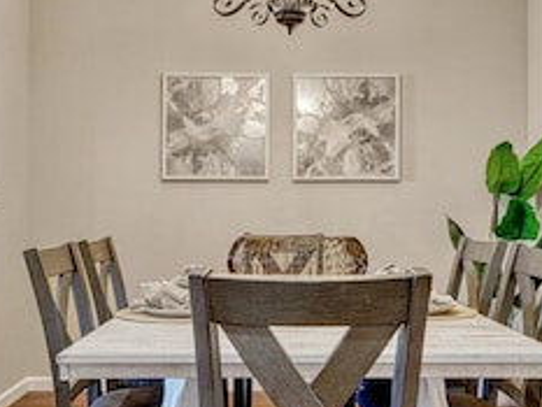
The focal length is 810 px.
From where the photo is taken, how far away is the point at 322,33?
469cm

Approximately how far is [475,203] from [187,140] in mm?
1710

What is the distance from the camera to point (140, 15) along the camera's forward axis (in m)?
4.72

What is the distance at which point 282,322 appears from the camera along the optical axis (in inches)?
54.9

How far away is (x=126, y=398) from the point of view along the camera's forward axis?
7.71ft

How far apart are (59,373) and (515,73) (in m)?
3.56

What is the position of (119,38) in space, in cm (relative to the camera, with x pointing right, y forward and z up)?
(-86, 471, 94)

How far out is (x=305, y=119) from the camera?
467 centimetres

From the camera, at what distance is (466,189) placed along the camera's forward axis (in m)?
4.66

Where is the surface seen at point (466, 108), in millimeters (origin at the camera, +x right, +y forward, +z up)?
(1140, 4676, 551)

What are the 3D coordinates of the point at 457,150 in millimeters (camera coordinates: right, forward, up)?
(1085, 4669, 308)

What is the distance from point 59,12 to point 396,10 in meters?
1.94

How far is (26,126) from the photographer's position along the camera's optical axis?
4.66m

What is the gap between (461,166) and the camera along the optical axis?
4665 millimetres

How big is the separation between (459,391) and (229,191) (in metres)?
2.45

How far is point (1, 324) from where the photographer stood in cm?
427

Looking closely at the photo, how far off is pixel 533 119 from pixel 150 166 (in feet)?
7.25

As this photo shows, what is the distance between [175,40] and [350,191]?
4.36ft
